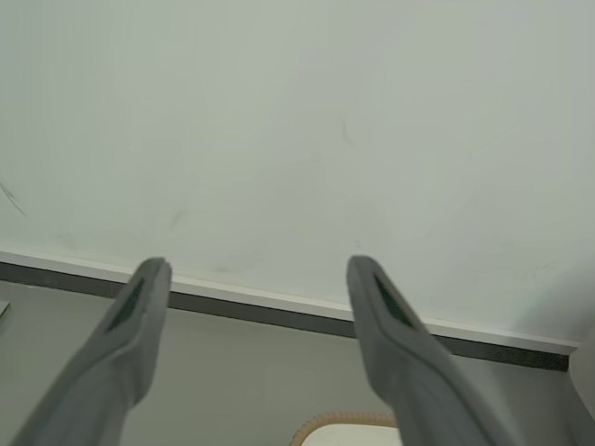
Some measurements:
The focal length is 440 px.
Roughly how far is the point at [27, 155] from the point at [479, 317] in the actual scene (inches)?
~30.8 inches
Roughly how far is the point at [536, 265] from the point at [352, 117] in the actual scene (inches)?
~15.7 inches
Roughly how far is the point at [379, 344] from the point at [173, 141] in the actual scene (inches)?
~22.5 inches
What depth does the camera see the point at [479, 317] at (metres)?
~0.801 metres
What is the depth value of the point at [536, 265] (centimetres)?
~74.4 centimetres
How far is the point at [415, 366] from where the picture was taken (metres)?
~0.079 metres
